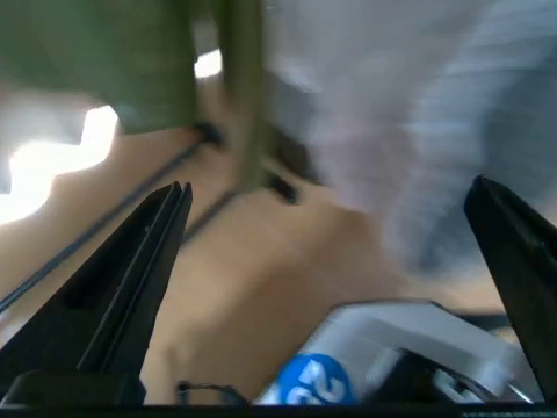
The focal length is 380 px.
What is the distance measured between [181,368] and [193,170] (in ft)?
1.473

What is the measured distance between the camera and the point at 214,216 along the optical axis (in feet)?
2.907

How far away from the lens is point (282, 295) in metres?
0.820

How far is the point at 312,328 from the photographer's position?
79.6 cm

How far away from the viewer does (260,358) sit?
763 millimetres

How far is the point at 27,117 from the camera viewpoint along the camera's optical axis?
0.782 metres

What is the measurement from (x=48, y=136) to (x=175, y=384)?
1.949ft

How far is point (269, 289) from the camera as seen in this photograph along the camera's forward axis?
824 millimetres

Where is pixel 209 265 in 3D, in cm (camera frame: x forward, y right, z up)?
(83.7, -15.2, -12.3)

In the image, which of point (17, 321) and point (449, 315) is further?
point (17, 321)

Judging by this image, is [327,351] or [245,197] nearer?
[327,351]

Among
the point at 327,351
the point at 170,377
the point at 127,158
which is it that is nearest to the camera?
the point at 327,351

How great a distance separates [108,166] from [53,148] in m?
0.117

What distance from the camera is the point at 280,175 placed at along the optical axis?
93.5cm

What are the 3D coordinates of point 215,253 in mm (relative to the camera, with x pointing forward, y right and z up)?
(850, -142, -99)

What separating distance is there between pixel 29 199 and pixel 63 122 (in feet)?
0.617

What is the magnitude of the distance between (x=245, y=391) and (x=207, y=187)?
46.0cm

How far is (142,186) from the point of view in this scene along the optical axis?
906mm

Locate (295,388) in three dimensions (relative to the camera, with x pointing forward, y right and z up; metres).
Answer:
(0.496, 0.022, -0.238)

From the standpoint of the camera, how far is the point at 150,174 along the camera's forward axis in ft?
3.016

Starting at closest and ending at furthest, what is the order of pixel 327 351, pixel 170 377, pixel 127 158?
pixel 327 351 → pixel 170 377 → pixel 127 158

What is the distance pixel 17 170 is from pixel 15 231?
0.442 ft

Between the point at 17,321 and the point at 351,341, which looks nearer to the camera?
the point at 351,341
